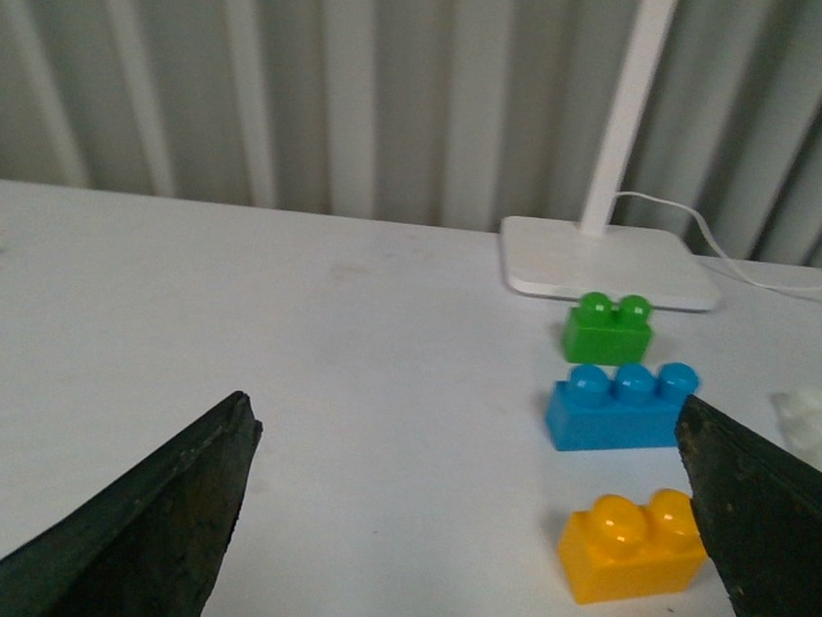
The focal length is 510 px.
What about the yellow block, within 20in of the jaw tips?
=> Yes
